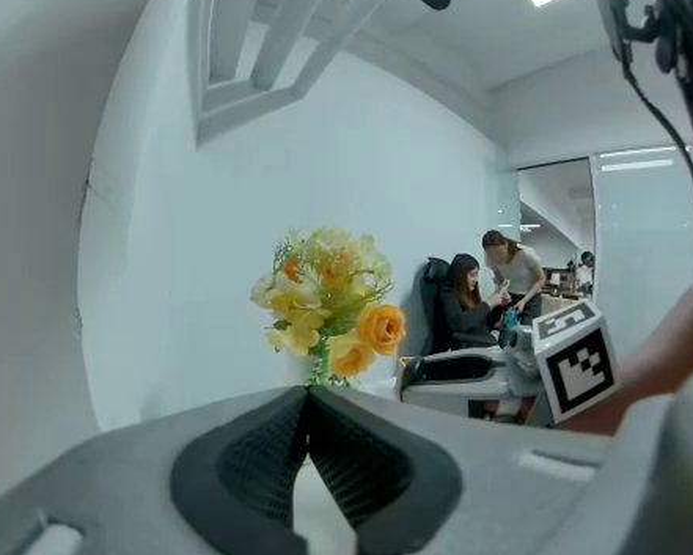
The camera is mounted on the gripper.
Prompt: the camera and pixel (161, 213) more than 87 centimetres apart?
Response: no

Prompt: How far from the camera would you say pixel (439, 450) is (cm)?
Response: 6.0 centimetres

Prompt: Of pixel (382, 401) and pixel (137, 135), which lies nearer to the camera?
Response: pixel (382, 401)

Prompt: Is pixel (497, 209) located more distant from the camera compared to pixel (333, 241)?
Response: yes

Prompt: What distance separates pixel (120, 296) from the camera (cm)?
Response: 15.6 centimetres

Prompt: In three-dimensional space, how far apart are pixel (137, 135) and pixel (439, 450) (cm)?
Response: 28.7 centimetres

